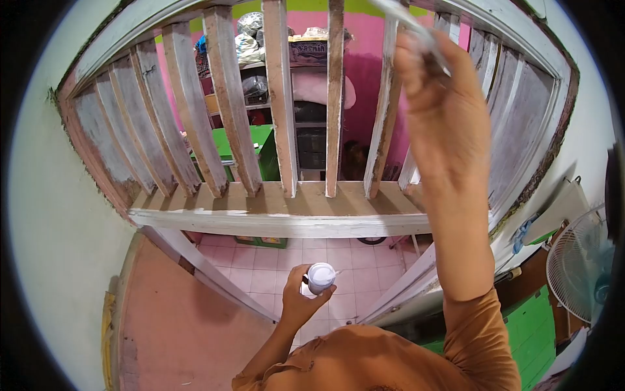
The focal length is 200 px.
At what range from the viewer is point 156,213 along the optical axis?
309mm

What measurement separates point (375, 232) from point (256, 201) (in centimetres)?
20.2

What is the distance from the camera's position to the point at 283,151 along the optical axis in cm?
26.0

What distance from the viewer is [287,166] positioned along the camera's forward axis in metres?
0.28

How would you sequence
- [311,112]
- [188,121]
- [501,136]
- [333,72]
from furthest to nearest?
1. [311,112]
2. [501,136]
3. [188,121]
4. [333,72]

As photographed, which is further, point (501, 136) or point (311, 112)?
point (311, 112)

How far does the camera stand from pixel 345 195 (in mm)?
331

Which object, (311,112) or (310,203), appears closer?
(310,203)

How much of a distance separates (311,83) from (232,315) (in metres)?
1.49

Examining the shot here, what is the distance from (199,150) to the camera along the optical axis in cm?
25.3

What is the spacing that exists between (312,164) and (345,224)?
1.48 meters

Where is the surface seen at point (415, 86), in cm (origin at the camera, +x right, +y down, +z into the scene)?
(7.9, -8.7, 13.1)

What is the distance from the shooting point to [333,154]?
0.867 ft

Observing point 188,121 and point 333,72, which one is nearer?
point 333,72

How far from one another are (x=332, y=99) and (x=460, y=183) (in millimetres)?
160

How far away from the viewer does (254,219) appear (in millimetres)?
308

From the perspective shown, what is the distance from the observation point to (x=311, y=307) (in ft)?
1.18

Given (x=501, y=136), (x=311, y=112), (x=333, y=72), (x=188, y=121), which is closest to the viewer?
(x=333, y=72)

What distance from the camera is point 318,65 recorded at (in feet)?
3.85

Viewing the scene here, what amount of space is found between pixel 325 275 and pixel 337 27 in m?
0.42

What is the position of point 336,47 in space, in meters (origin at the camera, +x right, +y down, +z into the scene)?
(0.020, -0.151, 0.165)

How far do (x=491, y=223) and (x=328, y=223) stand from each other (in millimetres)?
361

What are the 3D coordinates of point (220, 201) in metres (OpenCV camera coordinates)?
(-0.171, 0.011, 0.329)
